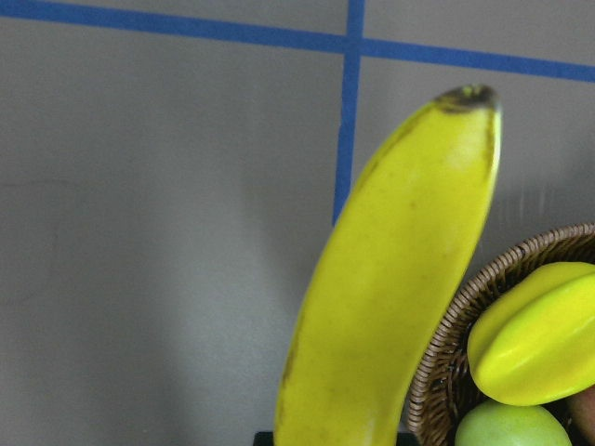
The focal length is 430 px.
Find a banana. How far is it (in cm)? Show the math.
Position in the image: (397, 253)
Edges: (326, 243), (452, 294)
Size in the image = sqrt((452 - 326)^2 + (294 - 243)^2) = 136 px
Physical size ≈ 3.4 cm
Depth = focal length * physical size / size in the image = 430 * 3.4 / 136 = 10.8 cm
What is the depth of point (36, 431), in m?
0.256
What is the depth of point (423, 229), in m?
0.101
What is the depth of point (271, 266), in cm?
26.0
